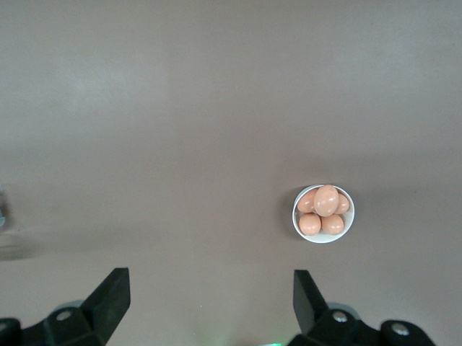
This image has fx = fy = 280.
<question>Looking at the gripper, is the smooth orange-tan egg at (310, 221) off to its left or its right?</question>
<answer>right</answer>
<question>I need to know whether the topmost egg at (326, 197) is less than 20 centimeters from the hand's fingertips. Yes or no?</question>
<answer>no</answer>
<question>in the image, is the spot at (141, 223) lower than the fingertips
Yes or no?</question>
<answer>no</answer>
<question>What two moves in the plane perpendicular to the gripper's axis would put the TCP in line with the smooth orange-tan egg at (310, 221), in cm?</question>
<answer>right: 16.6 centimeters, down: 7.7 centimeters</answer>
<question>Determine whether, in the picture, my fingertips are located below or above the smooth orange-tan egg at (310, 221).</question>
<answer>below</answer>
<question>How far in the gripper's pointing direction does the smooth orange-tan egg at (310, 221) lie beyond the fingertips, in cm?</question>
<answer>~37.3 centimeters</answer>
